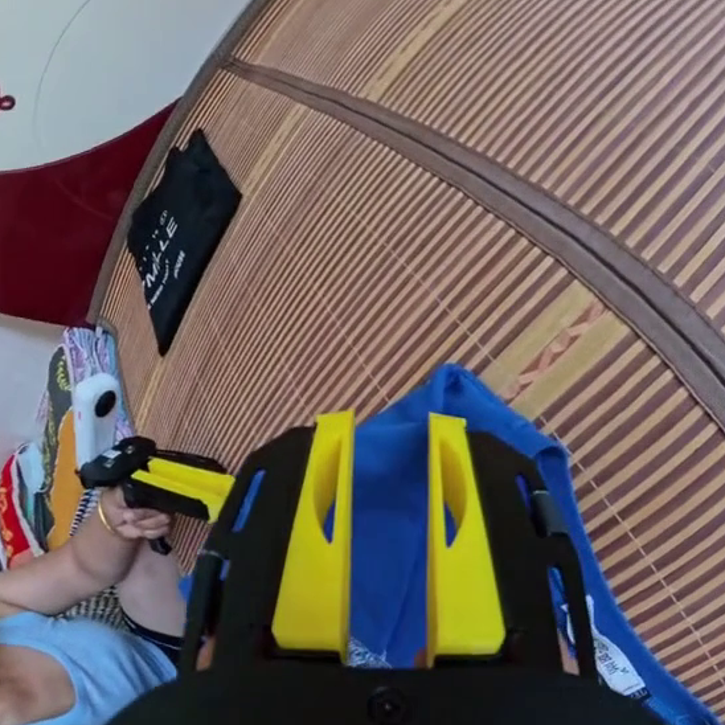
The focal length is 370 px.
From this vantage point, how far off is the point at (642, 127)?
About 26.9 centimeters
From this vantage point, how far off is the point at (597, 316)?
About 29.1 centimeters
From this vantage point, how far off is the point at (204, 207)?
About 85.8 centimeters
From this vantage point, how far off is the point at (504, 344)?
About 34.9 centimeters
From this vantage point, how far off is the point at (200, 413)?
About 78.3 centimeters
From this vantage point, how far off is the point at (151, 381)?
About 102.2 centimeters
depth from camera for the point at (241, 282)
About 72.0 centimeters
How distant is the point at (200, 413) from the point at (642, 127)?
About 88.8 centimeters
